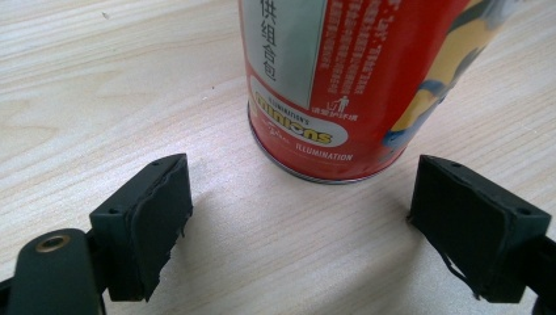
Does this frame include the can? (yes/no) Answer: Yes.
